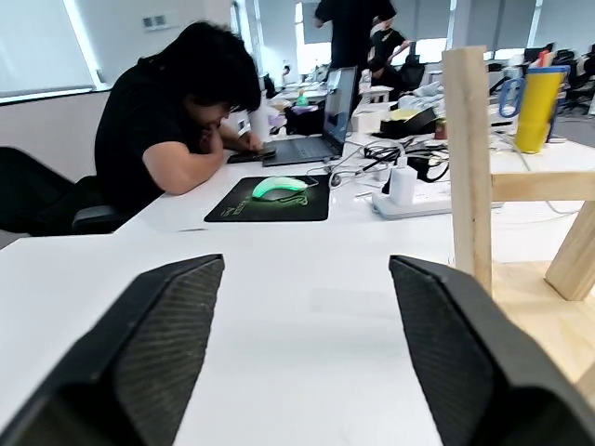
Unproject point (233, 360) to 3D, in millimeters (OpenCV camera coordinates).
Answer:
(-67, 112, 271)

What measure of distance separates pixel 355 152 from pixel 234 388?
0.83 meters

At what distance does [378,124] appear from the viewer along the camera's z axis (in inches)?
48.42

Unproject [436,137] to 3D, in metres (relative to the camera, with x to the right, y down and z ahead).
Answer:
(0.468, -0.373, 0.994)

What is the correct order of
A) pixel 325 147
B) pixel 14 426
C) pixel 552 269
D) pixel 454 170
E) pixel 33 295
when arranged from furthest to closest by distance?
pixel 325 147, pixel 33 295, pixel 552 269, pixel 454 170, pixel 14 426

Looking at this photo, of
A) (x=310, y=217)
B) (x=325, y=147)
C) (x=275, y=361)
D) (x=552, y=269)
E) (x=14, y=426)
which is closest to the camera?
(x=14, y=426)

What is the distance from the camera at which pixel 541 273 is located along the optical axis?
1.125 feet

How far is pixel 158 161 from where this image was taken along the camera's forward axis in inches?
26.22

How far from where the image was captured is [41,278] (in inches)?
16.19

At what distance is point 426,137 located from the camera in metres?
1.02

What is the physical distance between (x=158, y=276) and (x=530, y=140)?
0.99m

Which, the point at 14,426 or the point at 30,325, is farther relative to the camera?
the point at 30,325

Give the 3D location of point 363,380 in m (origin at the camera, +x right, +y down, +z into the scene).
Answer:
(0.051, 0.118, 0.243)

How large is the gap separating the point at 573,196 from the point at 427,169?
0.47 m

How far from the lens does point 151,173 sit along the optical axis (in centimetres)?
68.1

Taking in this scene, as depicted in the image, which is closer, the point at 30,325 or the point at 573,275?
the point at 573,275

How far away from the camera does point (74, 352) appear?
0.05m

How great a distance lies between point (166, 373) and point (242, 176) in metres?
0.78

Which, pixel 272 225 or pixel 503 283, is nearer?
pixel 503 283

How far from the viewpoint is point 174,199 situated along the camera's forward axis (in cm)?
66.5

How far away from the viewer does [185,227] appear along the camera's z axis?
53.2cm

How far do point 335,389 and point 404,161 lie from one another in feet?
1.25

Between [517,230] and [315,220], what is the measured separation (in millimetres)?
319
